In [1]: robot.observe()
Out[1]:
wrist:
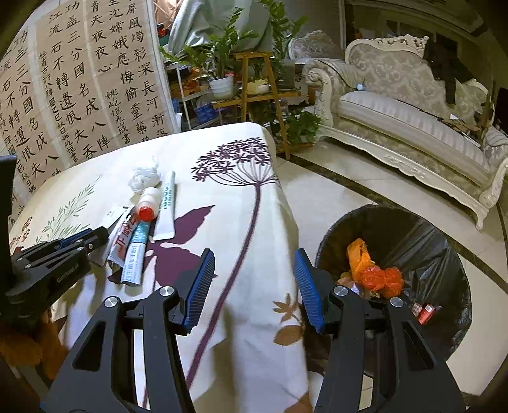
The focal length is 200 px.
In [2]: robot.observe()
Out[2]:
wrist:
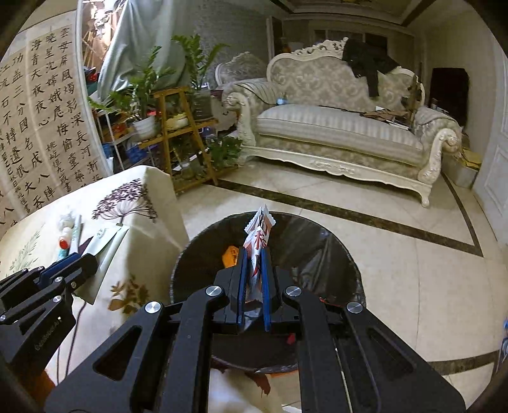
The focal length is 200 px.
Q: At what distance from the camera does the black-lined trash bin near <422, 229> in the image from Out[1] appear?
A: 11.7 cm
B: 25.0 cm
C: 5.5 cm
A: B
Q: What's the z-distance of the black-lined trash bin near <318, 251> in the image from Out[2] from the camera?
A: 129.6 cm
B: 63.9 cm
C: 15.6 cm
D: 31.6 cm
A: D
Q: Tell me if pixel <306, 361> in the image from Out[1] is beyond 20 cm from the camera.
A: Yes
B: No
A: B
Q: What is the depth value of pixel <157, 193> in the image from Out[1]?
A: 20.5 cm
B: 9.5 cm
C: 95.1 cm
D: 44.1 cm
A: A
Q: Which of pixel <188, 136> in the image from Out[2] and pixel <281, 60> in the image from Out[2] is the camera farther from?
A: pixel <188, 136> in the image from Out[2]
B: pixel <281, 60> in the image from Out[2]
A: B
